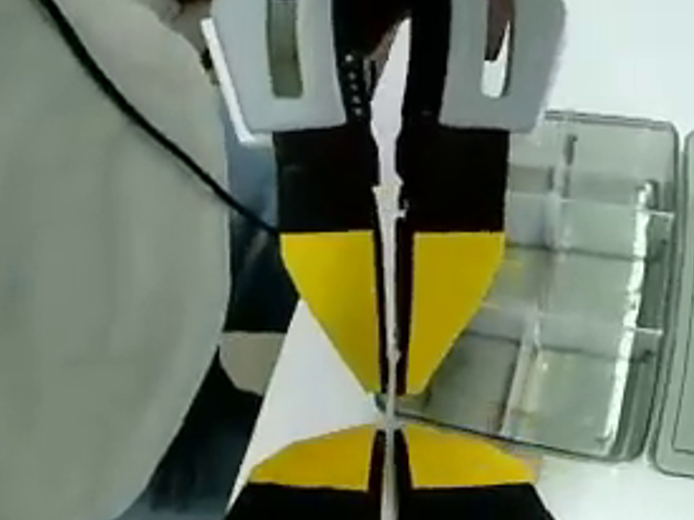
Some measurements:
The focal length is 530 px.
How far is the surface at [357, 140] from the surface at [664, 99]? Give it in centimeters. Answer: 26.5
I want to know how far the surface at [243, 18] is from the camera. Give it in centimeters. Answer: 10.0
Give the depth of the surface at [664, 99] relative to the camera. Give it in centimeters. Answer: 27.4
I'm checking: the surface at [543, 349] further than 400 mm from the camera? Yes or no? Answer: no
